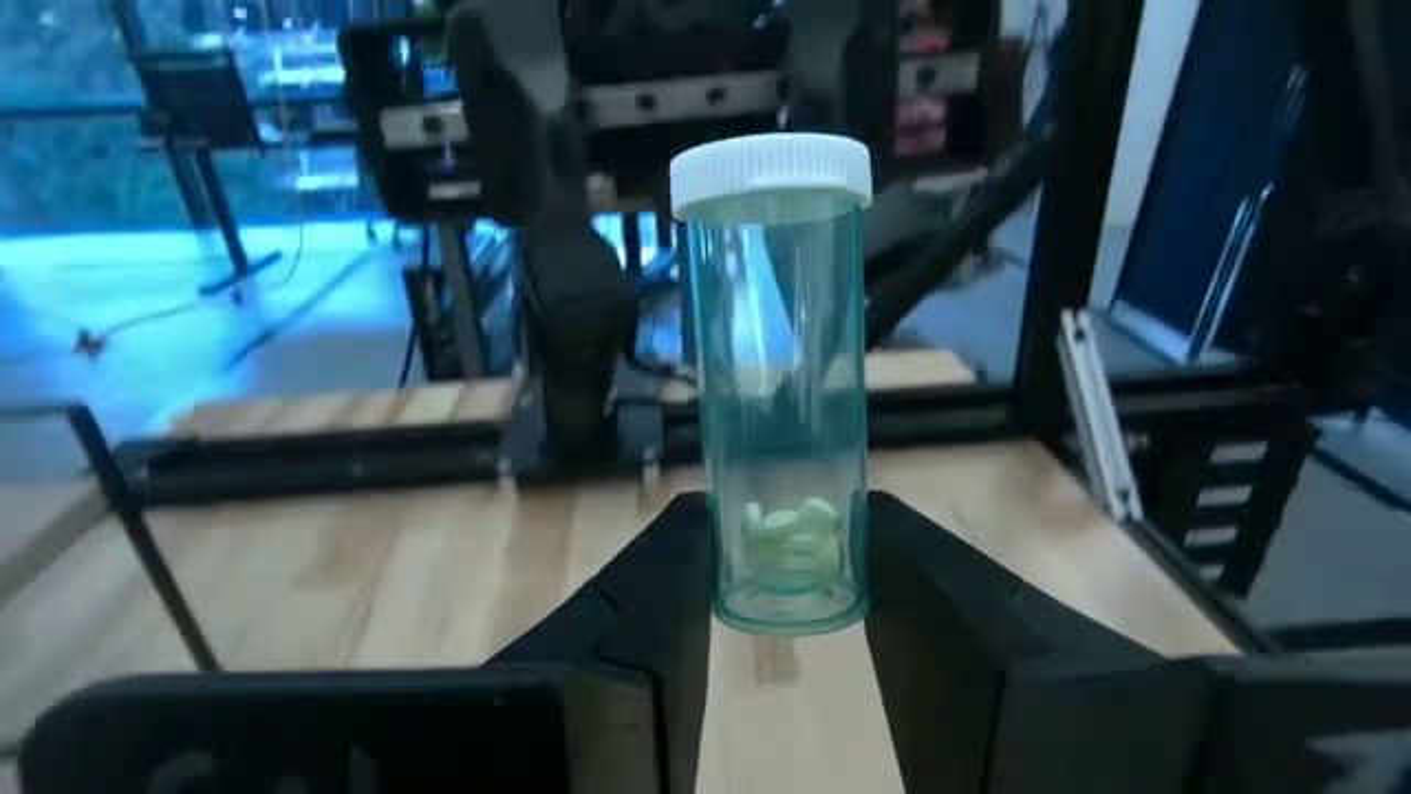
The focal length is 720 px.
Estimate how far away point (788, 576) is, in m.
0.096
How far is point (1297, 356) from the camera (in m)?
0.573
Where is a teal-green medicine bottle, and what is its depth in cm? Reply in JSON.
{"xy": [772, 190], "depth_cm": 9.0}
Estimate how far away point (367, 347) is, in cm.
282.8
